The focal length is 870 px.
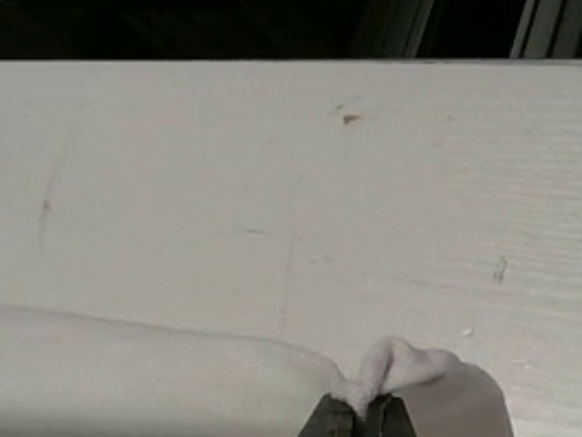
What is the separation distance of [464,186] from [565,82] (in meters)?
0.04

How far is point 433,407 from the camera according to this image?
15.3 cm

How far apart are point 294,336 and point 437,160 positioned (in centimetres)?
7.0

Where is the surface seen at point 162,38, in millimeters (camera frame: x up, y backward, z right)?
(80, -413, -57)

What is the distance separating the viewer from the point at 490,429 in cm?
16.4

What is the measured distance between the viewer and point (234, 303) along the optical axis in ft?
0.93

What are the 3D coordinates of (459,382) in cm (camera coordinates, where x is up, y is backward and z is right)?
(-3.0, -15.5, 3.1)

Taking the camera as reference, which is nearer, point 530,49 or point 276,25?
point 530,49

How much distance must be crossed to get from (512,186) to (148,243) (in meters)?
0.13

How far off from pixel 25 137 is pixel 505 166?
0.717ft

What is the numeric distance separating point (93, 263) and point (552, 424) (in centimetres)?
18.4

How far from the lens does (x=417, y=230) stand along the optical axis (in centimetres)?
25.9

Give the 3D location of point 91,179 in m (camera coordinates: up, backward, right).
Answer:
(0.014, -0.350, -0.076)

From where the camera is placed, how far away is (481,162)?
0.26 meters

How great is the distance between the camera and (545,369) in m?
0.22

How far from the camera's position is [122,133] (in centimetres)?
35.3

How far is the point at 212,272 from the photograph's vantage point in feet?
0.97

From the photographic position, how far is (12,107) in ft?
1.31

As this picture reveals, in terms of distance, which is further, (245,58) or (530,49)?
(245,58)

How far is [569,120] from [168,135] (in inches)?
6.08
